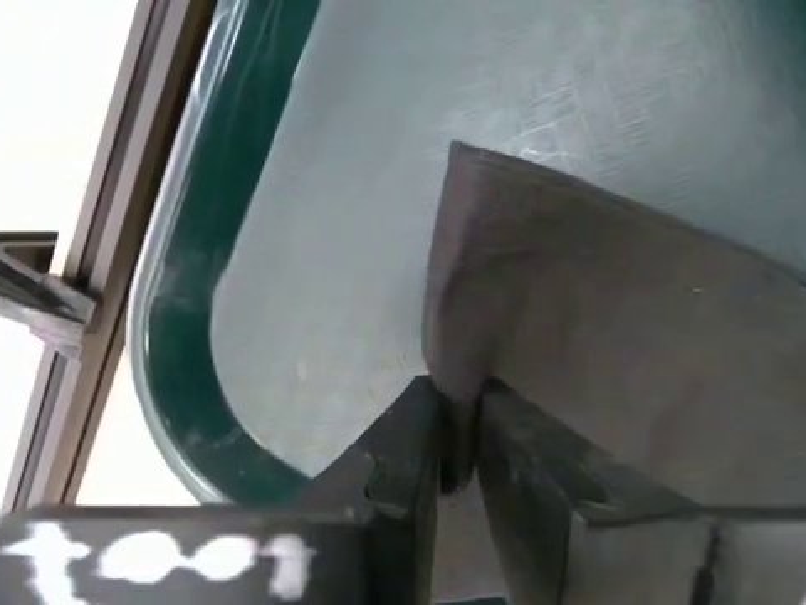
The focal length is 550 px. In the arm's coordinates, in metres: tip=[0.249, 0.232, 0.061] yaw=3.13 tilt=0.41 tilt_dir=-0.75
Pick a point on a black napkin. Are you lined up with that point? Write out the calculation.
Black napkin: at (660, 355)
Going straight down, the gripper lands at: (508, 353)
Gap right in the picture: about 0.042 m
Gap up in the picture: about 0.004 m
Picture right, in the arm's axes = (cos(yaw), sin(yaw)) = (cos(3.13), sin(3.13)) = (-1.000, 0.012)
Picture up, in the arm's axes = (-sin(yaw), cos(yaw)) = (-0.012, -1.000)
Move = gap right * picture right + gap up * picture up = 0.042 * (-1.000, 0.012) + 0.004 * (-0.012, -1.000) = (-0.042, -0.003) m
Goal = tip + move = (0.249, 0.232) + (-0.042, -0.003) = (0.207, 0.229) m
Length of the move = sqrt((-0.042)^2 + (-0.003)^2) = 0.042 m
Lined up (within 0.02 m)? 0.042 >= 0.02, so no
